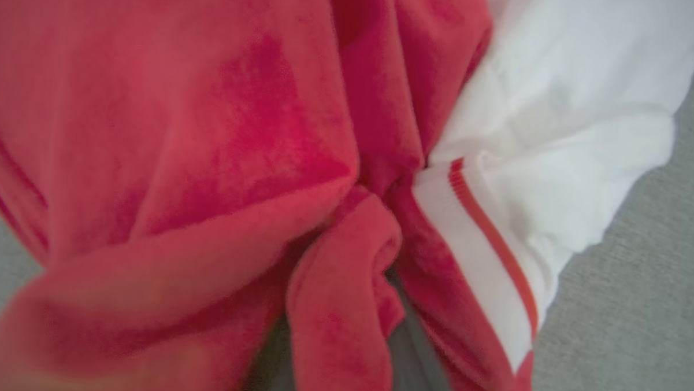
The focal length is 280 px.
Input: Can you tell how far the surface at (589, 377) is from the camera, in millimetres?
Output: Roughly 95 millimetres.
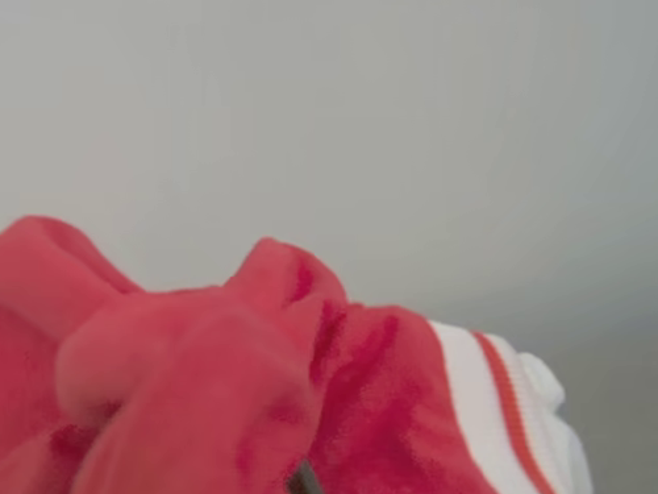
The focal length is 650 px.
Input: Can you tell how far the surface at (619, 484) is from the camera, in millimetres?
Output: Roughly 471 millimetres.
